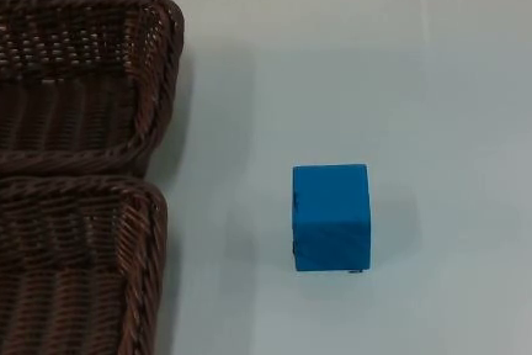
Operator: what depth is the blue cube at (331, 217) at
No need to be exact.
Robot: 452 mm.
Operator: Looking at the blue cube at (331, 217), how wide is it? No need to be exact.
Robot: 48 mm.
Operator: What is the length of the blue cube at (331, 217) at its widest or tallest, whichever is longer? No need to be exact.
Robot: 67 mm.
